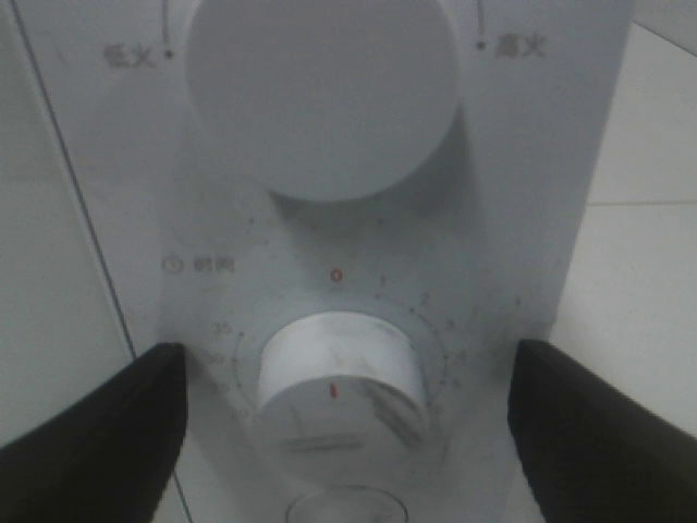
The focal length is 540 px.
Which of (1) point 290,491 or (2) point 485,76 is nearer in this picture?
(2) point 485,76

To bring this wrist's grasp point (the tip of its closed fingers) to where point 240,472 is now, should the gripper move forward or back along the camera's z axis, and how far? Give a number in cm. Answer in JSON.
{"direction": "forward", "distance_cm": 2.5}

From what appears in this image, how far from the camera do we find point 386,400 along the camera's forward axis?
10.5 cm

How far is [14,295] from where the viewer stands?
0.112 metres

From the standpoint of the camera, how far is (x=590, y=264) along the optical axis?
0.340 metres

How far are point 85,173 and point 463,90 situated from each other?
0.067 metres

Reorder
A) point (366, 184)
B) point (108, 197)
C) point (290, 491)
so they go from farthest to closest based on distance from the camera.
point (290, 491), point (108, 197), point (366, 184)

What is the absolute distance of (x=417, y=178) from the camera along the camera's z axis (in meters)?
0.097

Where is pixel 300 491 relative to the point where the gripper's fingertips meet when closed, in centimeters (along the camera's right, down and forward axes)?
(-1.3, 3.8, 3.1)

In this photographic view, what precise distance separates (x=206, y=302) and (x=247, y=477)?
0.201 ft

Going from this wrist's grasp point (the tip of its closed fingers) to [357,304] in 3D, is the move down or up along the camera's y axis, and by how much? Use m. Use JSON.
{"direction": "up", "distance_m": 0.018}

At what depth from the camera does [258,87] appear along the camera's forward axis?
0.232 ft

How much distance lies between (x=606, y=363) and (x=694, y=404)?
0.040m

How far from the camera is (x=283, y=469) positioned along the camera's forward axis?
117 mm

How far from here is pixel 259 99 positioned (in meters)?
0.072

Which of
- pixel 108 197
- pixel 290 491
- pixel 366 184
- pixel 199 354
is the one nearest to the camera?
pixel 366 184

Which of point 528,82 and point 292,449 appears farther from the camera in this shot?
point 292,449

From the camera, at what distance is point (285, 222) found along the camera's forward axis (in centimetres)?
10.2

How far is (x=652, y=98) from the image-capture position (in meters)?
0.570

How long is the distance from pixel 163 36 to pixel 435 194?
0.052 m

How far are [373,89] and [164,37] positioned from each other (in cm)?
3.6

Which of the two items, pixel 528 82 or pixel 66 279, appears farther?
pixel 66 279

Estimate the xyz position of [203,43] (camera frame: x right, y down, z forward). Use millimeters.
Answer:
(-18, -25, 68)

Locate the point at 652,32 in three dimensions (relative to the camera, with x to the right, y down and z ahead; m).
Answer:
(0.423, -0.289, 0.761)

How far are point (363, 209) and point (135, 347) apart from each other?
6.1 centimetres

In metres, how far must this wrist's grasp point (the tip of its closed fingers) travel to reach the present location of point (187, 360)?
0.036

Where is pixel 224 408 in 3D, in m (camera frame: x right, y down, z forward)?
(-0.029, 0.040, 0.131)
